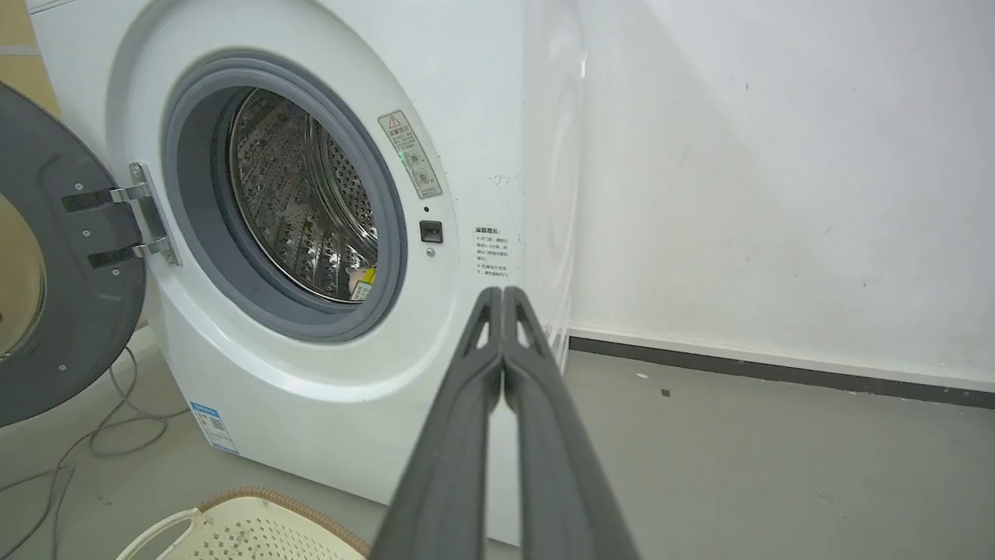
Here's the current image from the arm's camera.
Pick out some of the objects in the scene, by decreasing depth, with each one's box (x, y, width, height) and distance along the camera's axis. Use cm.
- white washing machine: [0, 0, 585, 502]; 64.7 cm
- white laundry basket: [117, 487, 251, 73]; 49.9 cm

